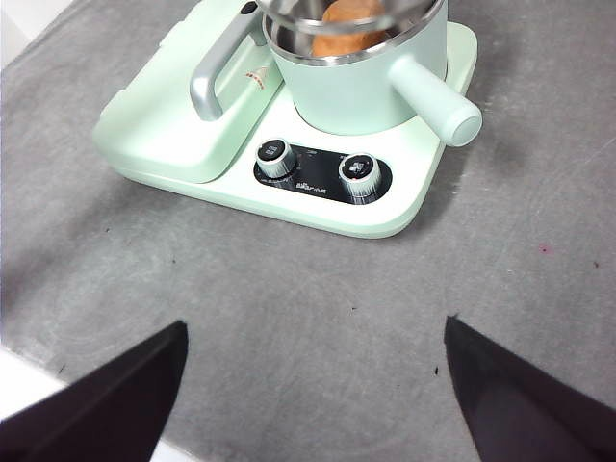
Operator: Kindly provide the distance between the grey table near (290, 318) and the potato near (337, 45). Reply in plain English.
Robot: ~22.8 centimetres
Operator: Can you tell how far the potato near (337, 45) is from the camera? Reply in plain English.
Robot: 33.8 centimetres from the camera.
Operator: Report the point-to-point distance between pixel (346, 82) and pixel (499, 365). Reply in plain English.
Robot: Just about 29.3 centimetres.
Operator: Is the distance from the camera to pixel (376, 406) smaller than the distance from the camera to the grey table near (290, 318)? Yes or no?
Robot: Yes.
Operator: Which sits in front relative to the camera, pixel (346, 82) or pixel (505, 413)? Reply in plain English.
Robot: Pixel (505, 413), I think.
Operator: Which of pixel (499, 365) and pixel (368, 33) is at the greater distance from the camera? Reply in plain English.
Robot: Pixel (368, 33) lies farther out.
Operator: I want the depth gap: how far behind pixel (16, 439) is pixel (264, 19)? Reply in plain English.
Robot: Pixel (264, 19) is 29.9 centimetres farther back.
